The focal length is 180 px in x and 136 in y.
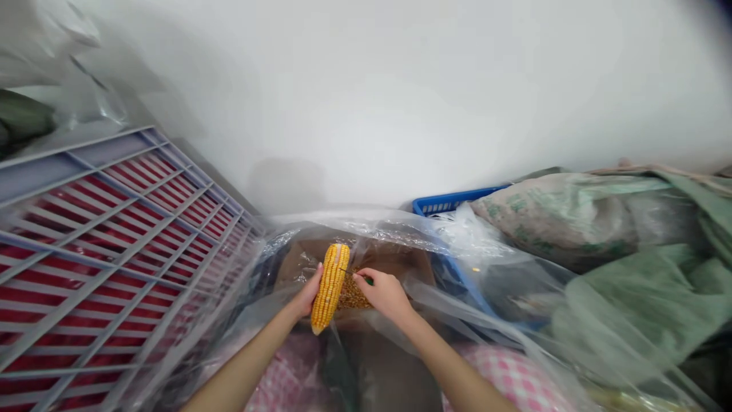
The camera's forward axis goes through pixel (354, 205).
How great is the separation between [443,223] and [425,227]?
0.05 meters

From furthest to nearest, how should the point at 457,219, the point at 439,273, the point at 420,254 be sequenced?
the point at 420,254 > the point at 457,219 > the point at 439,273

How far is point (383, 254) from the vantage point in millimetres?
609

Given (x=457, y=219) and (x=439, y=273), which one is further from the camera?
(x=457, y=219)

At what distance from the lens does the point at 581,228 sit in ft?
1.09

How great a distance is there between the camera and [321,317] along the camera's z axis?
0.33 metres

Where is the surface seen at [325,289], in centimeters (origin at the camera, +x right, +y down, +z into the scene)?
(-5.8, 22.3, 36.0)

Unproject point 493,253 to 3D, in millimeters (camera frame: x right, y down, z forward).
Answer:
(305, 138, 393)

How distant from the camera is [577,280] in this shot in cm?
28.4

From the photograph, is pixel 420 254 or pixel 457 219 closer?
pixel 457 219

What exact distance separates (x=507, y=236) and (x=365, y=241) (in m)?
0.39

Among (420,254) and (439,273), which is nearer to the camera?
(439,273)

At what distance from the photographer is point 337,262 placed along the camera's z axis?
39.0cm

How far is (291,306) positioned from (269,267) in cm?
28.2

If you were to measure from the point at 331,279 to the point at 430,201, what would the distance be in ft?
1.54

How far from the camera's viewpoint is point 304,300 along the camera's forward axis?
1.137 ft

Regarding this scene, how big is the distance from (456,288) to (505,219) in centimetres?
27.2

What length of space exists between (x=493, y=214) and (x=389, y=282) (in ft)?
1.32

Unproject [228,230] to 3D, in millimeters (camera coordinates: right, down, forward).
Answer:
(-309, 82, 444)

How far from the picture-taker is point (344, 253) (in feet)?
1.33

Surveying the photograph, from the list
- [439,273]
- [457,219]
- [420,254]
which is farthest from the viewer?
[420,254]

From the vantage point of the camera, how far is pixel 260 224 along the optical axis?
0.58 m

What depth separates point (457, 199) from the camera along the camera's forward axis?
0.64 metres
